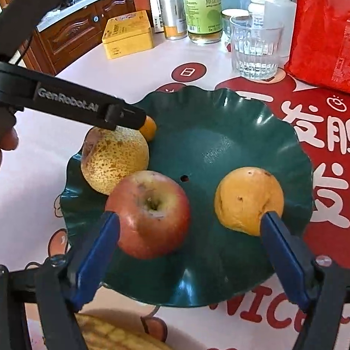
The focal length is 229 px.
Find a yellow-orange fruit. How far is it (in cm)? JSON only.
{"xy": [249, 198], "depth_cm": 15.1}
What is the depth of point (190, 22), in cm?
40.0
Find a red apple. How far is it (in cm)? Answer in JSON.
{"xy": [151, 213], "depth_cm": 14.6}
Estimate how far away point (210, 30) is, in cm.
40.2
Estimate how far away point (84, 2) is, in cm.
106.7
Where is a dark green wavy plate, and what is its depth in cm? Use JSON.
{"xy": [219, 135], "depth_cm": 25.1}
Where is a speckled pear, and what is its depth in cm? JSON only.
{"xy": [114, 159], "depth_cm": 18.2}
